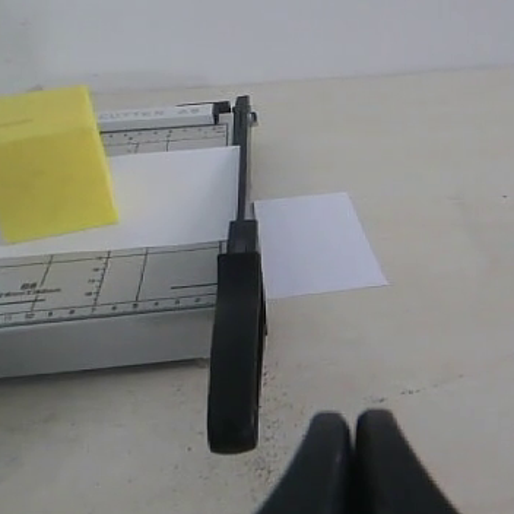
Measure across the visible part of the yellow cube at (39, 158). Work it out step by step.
True size ≈ 8.1 cm
Opposite edges: (27, 94), (55, 234)
Size in the image = √((55 − 27)² + (234 − 94)²) = 143 px
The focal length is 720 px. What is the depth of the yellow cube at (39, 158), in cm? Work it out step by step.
Depth = focal length × true size / size in the image = 720 × 8.1 / 143 = 40.8 cm
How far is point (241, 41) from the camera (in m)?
0.628
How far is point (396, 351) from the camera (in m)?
0.379
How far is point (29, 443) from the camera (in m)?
0.340
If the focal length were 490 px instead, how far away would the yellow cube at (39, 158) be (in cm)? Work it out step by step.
Depth = focal length × true size / size in the image = 490 × 8.1 / 143 = 27.8 cm
